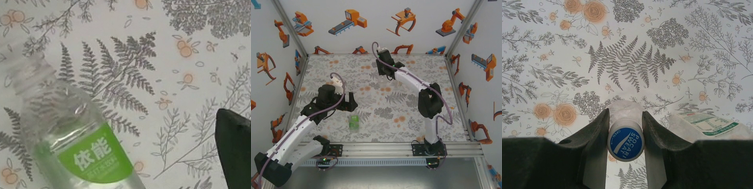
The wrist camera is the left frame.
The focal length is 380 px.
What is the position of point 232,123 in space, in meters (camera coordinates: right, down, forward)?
(0.036, 0.010, 0.131)

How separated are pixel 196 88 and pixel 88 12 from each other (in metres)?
0.120

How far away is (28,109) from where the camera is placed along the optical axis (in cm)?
29.1

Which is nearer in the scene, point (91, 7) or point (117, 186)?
point (117, 186)

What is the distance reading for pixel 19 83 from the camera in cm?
29.1

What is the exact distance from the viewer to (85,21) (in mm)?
308

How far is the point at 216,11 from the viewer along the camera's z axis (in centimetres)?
35.2

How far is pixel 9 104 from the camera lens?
290 mm

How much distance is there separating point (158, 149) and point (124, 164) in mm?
76

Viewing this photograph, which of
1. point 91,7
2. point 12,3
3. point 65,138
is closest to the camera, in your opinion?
point 65,138

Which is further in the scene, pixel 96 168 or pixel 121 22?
pixel 121 22

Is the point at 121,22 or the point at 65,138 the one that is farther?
the point at 121,22

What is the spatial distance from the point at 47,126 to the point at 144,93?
3.80 inches

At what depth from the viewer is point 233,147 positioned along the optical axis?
13.0cm

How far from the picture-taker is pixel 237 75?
1.189 ft

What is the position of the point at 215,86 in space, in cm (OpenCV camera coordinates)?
(8.3, -0.8, 35.5)

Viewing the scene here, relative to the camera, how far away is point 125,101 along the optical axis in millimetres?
324

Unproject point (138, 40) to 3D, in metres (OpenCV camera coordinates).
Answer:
(0.011, -0.047, 0.325)

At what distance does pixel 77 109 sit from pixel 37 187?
0.074 m

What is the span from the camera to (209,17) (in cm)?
34.9

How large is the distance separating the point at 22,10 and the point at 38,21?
1.5cm

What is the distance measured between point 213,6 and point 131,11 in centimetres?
8.2

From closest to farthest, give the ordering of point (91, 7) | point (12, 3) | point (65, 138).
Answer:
1. point (65, 138)
2. point (12, 3)
3. point (91, 7)
